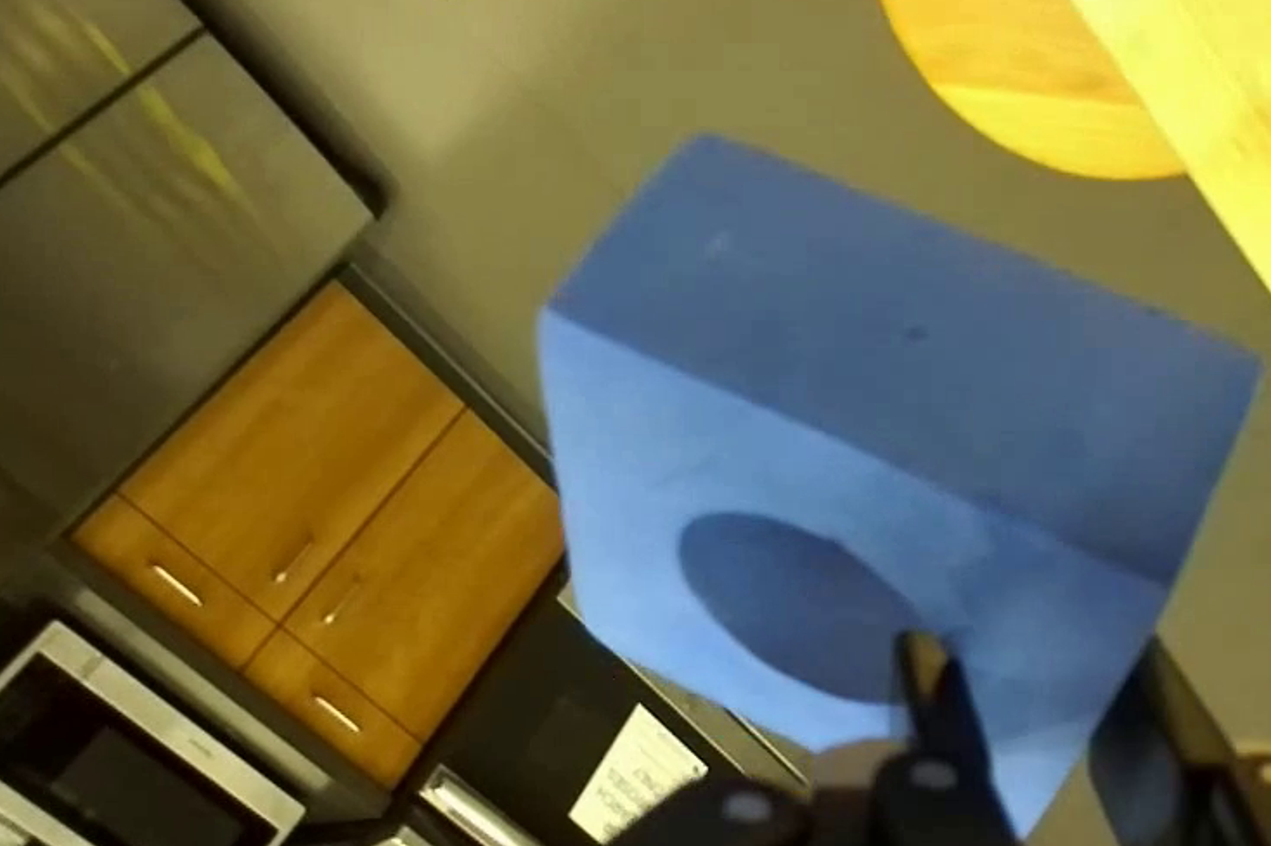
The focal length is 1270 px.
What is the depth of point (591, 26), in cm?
186.4
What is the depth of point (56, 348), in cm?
197.9
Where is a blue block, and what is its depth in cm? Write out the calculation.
Location: (894, 376)
Endpoints: (539, 344), (1165, 605)
Apparent span = √((1165 − 539)² + (605 − 344)²) = 678 px
Actual span ≈ 8.0 cm
Depth = focal length × actual span / apparent span = 1270 × 8.0 / 678 = 15.0 cm
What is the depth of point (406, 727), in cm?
238.3
